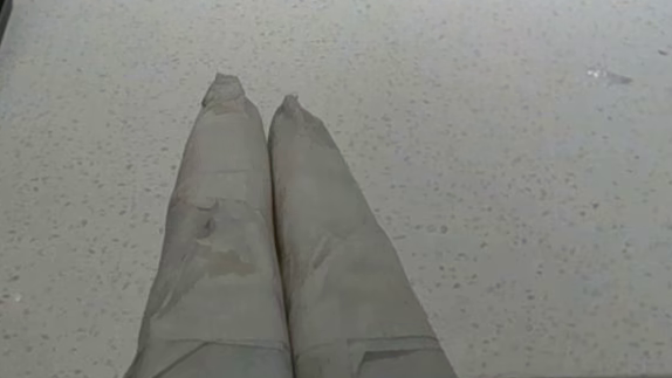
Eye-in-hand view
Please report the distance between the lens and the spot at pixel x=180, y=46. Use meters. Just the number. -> 0.478
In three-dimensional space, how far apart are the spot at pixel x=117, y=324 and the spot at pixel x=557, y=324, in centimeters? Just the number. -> 19.8
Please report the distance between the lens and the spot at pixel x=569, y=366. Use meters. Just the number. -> 0.345
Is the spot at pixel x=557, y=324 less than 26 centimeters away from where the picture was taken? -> no
